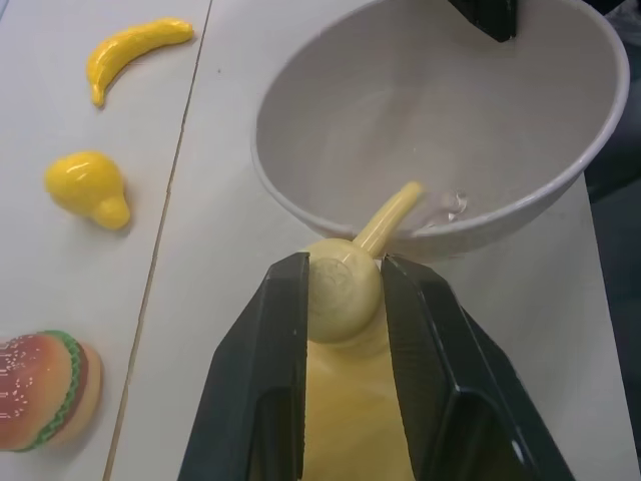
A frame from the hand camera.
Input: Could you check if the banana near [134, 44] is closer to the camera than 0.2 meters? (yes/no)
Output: No
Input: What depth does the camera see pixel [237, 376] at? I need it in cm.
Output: 6.1
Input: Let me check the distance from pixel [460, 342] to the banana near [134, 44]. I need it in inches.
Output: 19.0
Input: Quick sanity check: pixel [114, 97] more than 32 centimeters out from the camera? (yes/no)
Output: Yes
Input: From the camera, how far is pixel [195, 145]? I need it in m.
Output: 0.355
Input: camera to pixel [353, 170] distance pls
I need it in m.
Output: 0.202
